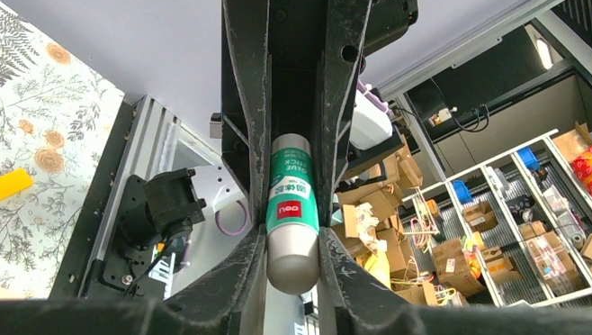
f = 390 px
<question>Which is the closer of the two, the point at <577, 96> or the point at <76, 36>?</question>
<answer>the point at <76, 36></answer>
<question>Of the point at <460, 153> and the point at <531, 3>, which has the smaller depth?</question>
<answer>the point at <531, 3></answer>
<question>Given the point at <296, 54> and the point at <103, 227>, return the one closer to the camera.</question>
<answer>the point at <296, 54></answer>
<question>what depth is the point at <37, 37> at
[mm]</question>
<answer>about 637 millimetres</answer>
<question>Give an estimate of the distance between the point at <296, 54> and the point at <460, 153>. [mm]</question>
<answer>about 4856 millimetres</answer>
